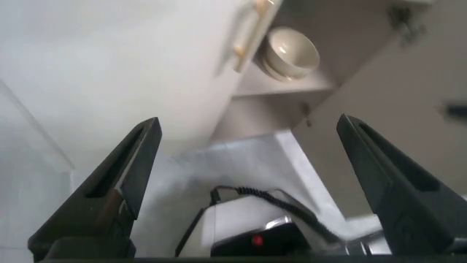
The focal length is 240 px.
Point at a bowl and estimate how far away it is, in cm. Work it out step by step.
Pixel: (292, 53)
Opposite edges: (288, 79), (295, 30)
Span in the image = sqrt((295 - 288)**2 + (79 - 30)**2) = 49 px
Physical span ~ 14.9 cm
Distance from the camera = focal length * physical span / span in the image = 240 * 14.9 / 49 = 73.0 cm
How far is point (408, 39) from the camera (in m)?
0.578
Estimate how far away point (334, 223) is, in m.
0.996
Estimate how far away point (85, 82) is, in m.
0.381
